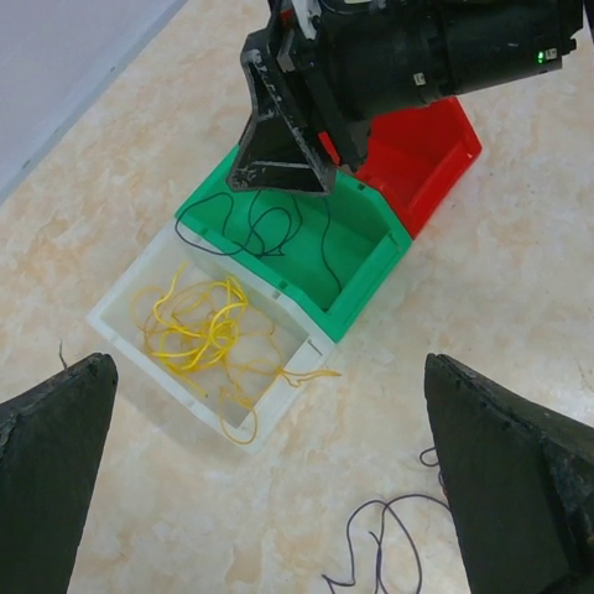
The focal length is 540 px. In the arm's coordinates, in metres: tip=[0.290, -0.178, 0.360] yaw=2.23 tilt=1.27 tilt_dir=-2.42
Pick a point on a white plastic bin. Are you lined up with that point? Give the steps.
White plastic bin: at (303, 343)
Where the gripper would land if lowered straight down: (345, 468)
Error right in the picture ≈ -0.031 m
Error up in the picture ≈ 0.110 m
Picture right, in the arm's axes = (cos(yaw), sin(yaw)) = (cos(2.23), sin(2.23)) = (-0.612, 0.790)
Picture up, in the arm's axes = (-sin(yaw), cos(yaw)) = (-0.790, -0.612)
Move = error right · picture right + error up · picture up = -0.031 · (-0.612, 0.790) + 0.110 · (-0.790, -0.612) = (-0.068, -0.092) m
Target = tip + move = (0.290, -0.178) + (-0.068, -0.092) = (0.222, -0.270) m
Length of the move = √((-0.068)² + (-0.092)²) = 0.114 m
Lined up (within 0.02 m)? 0.114 ≥ 0.02, so no
